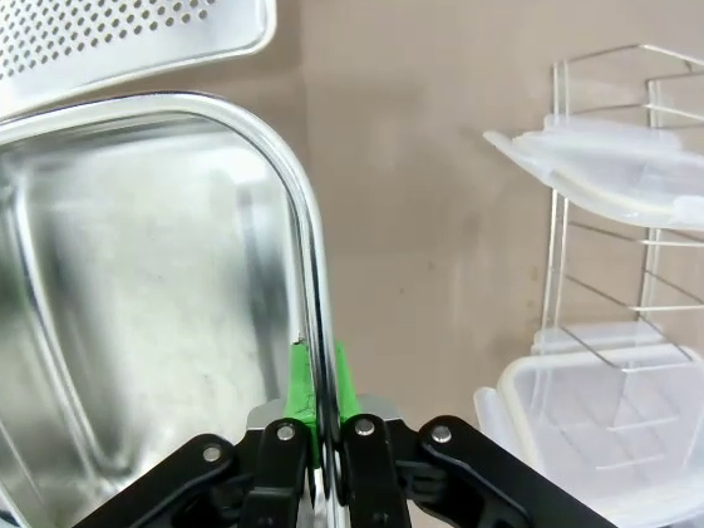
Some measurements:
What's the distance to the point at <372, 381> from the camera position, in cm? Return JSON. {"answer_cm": 32.9}
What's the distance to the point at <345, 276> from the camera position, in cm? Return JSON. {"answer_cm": 31.5}
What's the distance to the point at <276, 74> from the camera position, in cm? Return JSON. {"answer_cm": 29.1}
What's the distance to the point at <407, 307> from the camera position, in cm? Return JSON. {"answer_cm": 31.9}
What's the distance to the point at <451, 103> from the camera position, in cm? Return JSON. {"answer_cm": 29.4}
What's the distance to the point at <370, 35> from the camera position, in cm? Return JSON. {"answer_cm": 28.6}
